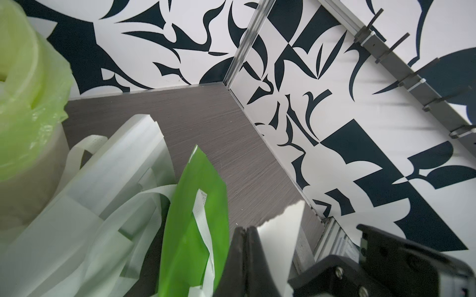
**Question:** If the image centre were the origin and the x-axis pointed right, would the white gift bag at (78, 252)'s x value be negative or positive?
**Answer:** negative

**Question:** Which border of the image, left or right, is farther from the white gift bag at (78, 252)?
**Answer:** right

